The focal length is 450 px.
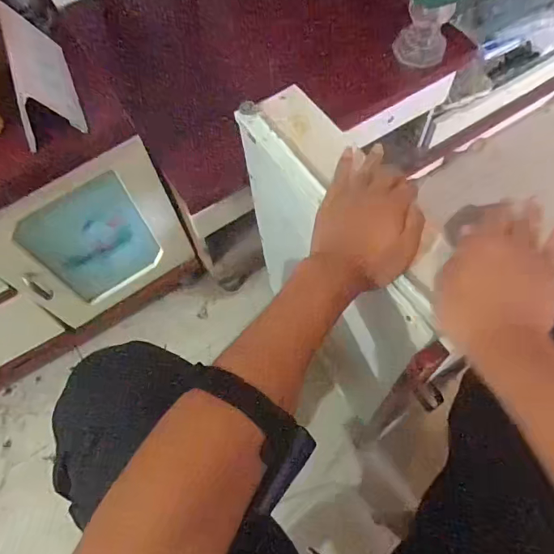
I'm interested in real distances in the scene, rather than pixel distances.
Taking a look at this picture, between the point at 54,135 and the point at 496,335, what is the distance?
0.510 metres

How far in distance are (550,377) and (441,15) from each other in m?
0.598

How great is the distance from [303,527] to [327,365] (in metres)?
0.277

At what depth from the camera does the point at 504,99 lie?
105.1 centimetres

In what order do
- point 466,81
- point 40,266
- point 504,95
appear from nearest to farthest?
point 40,266
point 466,81
point 504,95

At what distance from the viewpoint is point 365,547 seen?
0.739 m

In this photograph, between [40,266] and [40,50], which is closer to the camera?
[40,50]

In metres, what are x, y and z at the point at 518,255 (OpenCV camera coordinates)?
(0.194, -0.016, 0.372)

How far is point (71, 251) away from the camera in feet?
2.252

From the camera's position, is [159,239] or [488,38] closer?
[159,239]

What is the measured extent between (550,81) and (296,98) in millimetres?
825

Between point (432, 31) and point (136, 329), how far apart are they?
2.384ft

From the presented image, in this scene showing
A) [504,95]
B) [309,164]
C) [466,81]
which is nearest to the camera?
[309,164]

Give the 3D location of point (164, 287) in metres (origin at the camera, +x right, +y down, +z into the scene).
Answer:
(-0.225, 0.022, 0.899)

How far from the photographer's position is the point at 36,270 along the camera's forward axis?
0.665m

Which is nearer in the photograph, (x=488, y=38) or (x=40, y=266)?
(x=40, y=266)

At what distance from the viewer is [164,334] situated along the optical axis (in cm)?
92.4

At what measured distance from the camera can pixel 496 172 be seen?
1.142m

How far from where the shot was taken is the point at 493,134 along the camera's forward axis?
109.4 centimetres

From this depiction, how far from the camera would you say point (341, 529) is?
0.750m

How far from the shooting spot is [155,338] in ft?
3.020

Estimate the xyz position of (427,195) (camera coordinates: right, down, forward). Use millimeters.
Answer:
(347, -186, 1077)

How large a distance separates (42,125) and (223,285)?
0.460 m
